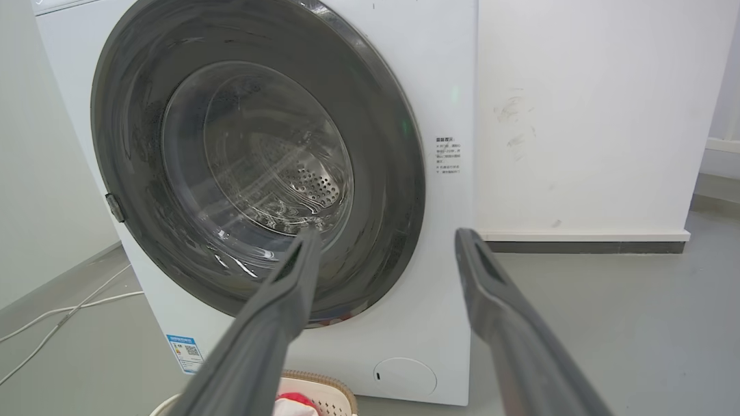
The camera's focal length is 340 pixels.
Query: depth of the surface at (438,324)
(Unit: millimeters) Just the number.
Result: 529
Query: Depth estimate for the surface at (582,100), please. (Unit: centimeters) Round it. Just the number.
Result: 90
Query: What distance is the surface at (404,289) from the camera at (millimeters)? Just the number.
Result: 514
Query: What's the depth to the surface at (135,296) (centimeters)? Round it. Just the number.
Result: 111
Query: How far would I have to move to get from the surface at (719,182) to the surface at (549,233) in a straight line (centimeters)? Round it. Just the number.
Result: 88
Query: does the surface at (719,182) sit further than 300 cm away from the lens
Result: No
